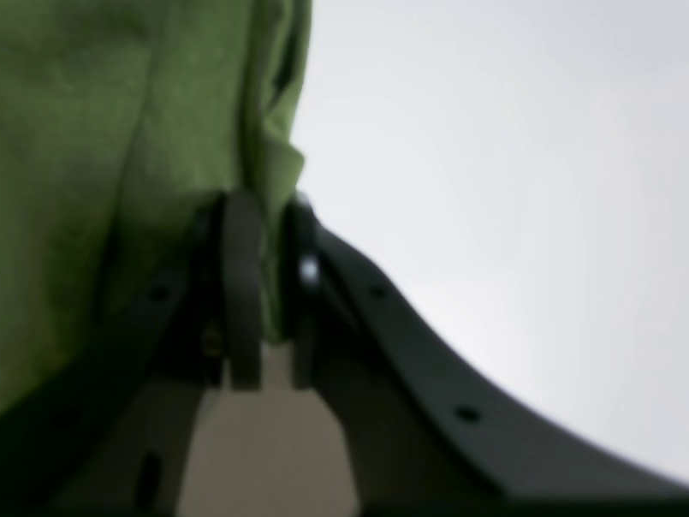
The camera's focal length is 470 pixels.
How far does the camera sit from the surface at column 669, row 228? Reply in plain English.
=> I'd estimate 6.5 inches.
Depth order question: does the surface at column 113, row 189 come after the surface at column 598, row 106 going away from the camera?
=> no
Please tell me the depth of the surface at column 93, row 100 as seen from the camera. Reply in plain English.
=> About 4.7 inches from the camera.
i need the depth for the surface at column 84, row 151
Reply in plain English.
=> 4.6 inches from the camera.
Which sits in front relative to the camera, the surface at column 627, row 512 or the surface at column 45, row 84? Reply in plain English.
=> The surface at column 627, row 512 is closest.
